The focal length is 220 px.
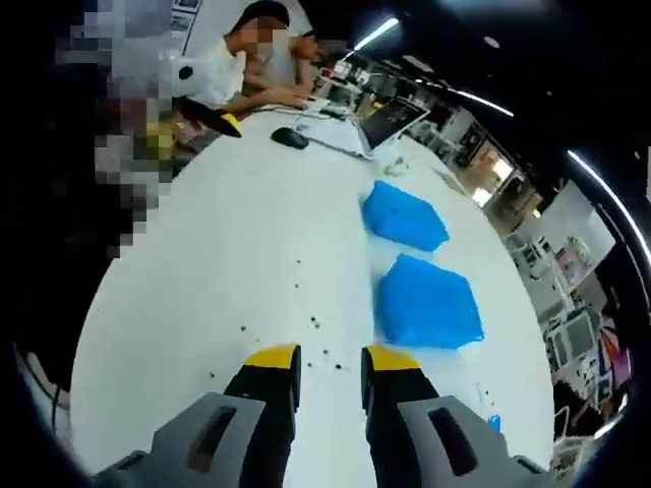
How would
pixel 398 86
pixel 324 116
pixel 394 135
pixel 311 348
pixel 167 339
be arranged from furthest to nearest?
1. pixel 398 86
2. pixel 324 116
3. pixel 394 135
4. pixel 311 348
5. pixel 167 339

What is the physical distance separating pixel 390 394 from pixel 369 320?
0.20 m

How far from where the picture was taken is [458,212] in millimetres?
715

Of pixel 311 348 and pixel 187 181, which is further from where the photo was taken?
pixel 187 181

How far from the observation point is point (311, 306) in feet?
0.80

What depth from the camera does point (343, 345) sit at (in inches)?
8.90

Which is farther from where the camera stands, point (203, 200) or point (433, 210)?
point (433, 210)

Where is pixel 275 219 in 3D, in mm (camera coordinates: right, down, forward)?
(-83, -40, 312)

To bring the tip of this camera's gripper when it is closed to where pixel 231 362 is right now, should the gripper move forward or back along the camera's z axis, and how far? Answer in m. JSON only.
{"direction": "forward", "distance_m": 0.039}

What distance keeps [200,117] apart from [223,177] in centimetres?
11.9

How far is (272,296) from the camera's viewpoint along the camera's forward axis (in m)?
0.23

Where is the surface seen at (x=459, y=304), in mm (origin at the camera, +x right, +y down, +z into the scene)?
(196, 90, 278)

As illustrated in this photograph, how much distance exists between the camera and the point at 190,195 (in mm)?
274

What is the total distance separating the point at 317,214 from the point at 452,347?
12.25 inches

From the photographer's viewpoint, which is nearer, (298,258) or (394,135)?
(298,258)

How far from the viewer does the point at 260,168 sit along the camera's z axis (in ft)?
1.27

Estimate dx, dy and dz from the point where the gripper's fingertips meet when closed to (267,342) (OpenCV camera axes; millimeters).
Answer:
(-76, 43, 69)

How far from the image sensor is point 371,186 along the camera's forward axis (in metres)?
0.52

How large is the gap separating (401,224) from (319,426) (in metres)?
0.33

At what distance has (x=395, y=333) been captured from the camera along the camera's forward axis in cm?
23.8

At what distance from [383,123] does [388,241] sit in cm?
49.6

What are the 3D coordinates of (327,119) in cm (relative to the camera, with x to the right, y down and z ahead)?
(-1.6, -51.5, 76.9)

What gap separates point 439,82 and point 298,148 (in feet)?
17.98

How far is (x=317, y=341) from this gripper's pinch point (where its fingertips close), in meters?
0.11

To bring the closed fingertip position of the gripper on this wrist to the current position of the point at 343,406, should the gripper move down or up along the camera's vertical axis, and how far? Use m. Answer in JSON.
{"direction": "down", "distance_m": 0.111}

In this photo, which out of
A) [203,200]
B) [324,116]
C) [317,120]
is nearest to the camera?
[203,200]

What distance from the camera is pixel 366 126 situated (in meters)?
0.74
